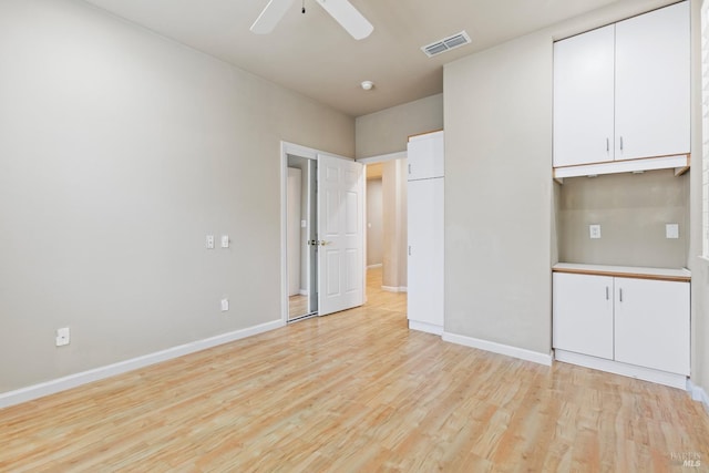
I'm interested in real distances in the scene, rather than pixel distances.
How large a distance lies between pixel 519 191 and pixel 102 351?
3.77 m

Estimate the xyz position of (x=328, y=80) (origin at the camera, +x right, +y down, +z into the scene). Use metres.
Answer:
(-0.30, -1.83, 3.91)

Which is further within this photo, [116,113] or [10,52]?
[116,113]

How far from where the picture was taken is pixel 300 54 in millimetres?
3346

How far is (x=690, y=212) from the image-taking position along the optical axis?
241cm

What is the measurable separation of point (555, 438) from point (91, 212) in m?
3.52

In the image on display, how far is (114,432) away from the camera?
197cm

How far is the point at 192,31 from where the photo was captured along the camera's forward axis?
2.94 m

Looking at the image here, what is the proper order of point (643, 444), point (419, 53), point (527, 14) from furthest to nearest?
point (419, 53) → point (527, 14) → point (643, 444)

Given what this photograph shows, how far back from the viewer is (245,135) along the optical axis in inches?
145

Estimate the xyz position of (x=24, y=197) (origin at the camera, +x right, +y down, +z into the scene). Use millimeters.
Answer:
(-2282, -268, 2318)

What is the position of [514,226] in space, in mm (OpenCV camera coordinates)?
(1472, -92, 3080)

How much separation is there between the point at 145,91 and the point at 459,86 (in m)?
2.93

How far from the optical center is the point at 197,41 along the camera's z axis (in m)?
3.11

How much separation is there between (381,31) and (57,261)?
3.17m

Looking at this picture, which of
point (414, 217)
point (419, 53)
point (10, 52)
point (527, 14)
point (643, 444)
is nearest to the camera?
point (643, 444)

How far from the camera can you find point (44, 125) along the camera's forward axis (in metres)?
2.40

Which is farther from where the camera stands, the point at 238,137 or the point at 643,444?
the point at 238,137

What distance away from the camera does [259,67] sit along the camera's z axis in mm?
3596

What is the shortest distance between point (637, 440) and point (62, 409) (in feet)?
11.6

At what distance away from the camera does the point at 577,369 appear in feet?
9.18

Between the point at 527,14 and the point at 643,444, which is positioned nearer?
the point at 643,444

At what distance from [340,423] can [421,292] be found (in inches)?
83.1
